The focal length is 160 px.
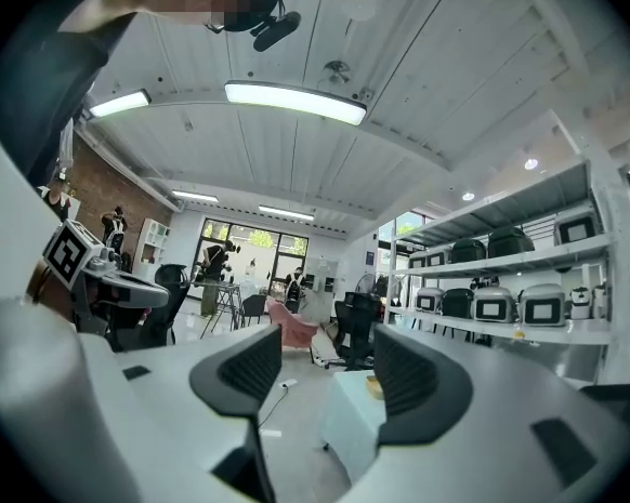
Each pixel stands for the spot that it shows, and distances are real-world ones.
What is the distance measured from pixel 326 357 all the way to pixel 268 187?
325.8 centimetres

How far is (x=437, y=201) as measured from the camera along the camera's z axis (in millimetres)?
5090

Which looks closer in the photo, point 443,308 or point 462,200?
point 443,308

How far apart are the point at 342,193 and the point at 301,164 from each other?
98.0 centimetres

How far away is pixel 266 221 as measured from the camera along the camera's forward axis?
5060 mm

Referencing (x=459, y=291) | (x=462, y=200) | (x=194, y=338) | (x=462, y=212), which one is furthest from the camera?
(x=462, y=200)

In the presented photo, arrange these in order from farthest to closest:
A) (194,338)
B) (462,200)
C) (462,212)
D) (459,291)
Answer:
(462,200), (194,338), (459,291), (462,212)

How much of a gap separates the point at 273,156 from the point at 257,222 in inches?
121.33

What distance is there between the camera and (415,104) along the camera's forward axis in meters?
1.05

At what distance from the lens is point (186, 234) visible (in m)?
4.52

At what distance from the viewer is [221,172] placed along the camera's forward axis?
2.76 meters

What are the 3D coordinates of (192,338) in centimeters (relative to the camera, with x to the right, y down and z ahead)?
(-192.9, 136.0, 208.2)

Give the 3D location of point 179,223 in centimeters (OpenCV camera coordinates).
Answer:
(-445.4, -87.0, 448.1)

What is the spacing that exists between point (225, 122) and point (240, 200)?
260.8cm

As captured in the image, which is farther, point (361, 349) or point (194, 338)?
point (194, 338)

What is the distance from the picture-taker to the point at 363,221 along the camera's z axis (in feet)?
13.36

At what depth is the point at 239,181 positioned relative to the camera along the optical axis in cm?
297.6

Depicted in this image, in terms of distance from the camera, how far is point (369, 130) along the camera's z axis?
1.36 metres

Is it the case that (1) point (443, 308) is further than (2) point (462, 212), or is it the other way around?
(1) point (443, 308)

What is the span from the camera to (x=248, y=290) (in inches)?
169.20

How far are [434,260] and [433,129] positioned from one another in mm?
1425

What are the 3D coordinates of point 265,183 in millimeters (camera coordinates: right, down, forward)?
(-975, -1324, 2988)

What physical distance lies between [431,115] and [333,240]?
436.6 cm
